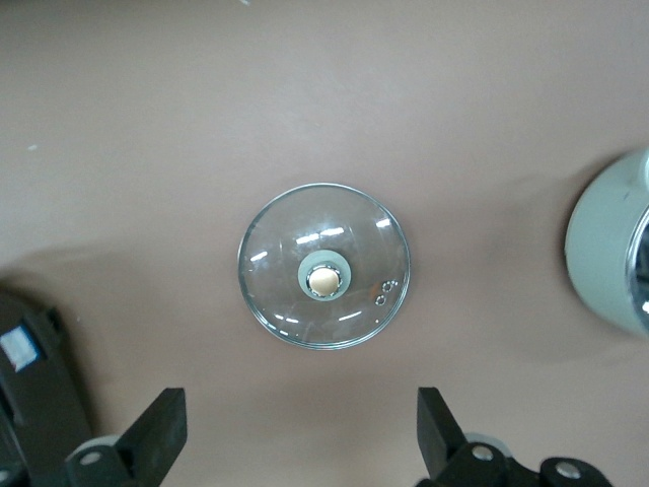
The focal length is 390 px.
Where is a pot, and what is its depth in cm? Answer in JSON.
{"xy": [607, 249], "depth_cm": 43.7}
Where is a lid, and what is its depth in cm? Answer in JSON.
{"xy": [325, 265], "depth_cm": 51.4}
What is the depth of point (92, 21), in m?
0.489
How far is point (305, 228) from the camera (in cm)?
53.8
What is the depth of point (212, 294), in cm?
56.0
